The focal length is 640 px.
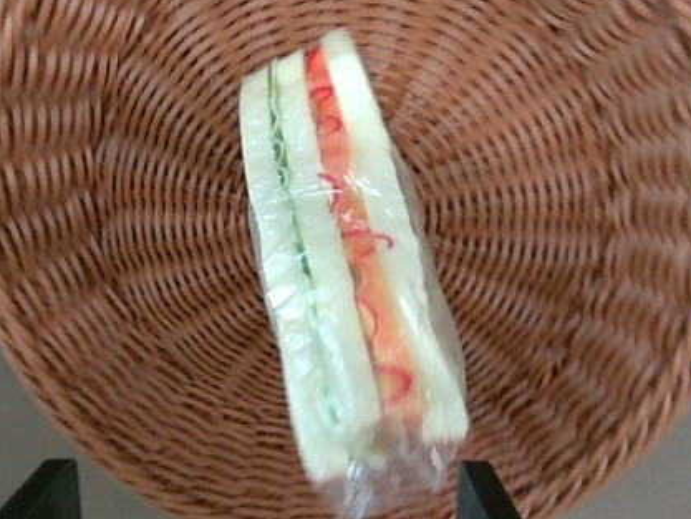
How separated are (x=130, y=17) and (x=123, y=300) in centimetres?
12.5

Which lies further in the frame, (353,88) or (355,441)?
(353,88)

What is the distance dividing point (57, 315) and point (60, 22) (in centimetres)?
11.9

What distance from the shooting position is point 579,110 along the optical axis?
0.846 feet

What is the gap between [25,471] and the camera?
1.121 feet

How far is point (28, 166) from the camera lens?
0.817 feet

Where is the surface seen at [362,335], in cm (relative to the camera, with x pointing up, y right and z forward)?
(-2.2, 0.5, 18.5)

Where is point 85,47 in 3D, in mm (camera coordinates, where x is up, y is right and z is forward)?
(81, -100, 242)

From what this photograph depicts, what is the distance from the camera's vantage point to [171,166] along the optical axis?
0.270 m

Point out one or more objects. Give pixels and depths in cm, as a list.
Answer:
- sandwich (342, 272): 19.3 cm

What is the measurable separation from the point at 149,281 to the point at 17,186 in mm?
69

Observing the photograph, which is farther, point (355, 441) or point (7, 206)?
point (7, 206)

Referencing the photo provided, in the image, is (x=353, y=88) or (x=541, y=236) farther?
(x=541, y=236)

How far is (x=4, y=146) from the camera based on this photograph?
236 mm

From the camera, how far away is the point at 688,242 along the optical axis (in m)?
0.240

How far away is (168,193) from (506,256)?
5.80 inches

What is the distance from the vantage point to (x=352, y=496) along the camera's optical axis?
18.2 centimetres

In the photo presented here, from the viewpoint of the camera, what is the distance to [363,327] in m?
0.186
